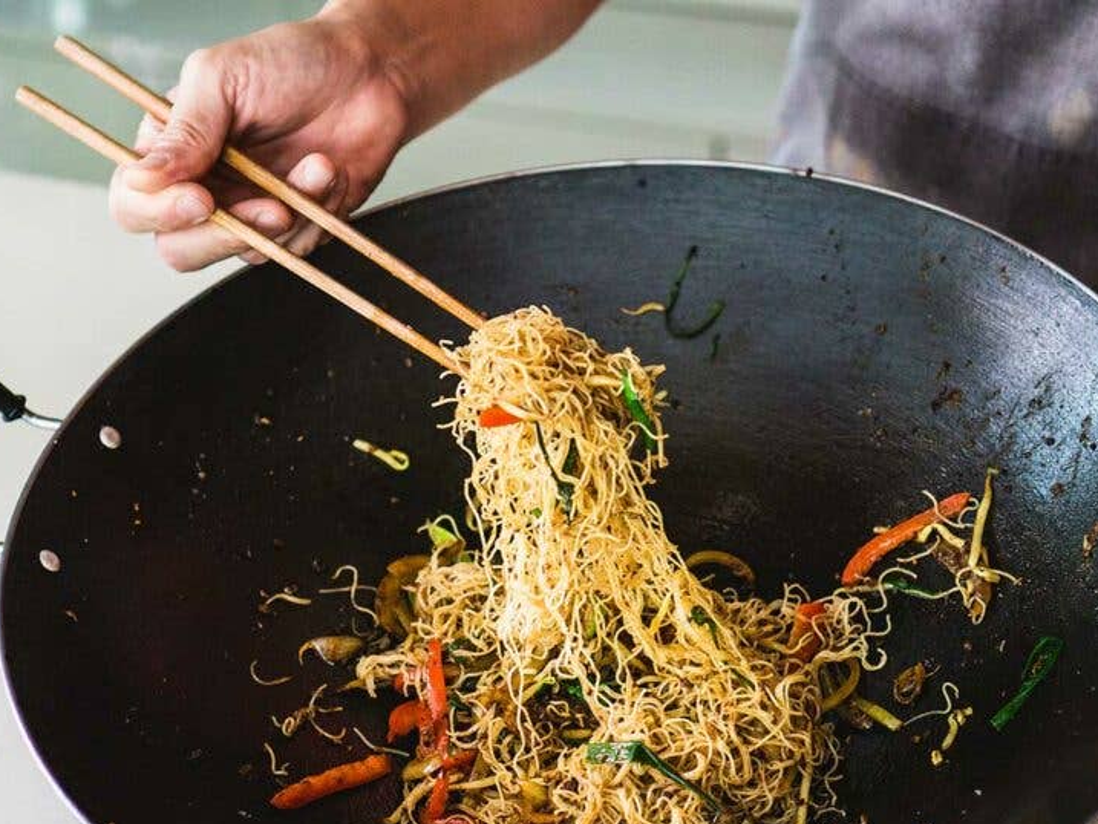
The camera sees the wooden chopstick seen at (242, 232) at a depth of 30.9 in.
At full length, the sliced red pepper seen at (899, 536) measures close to 2.2 in.
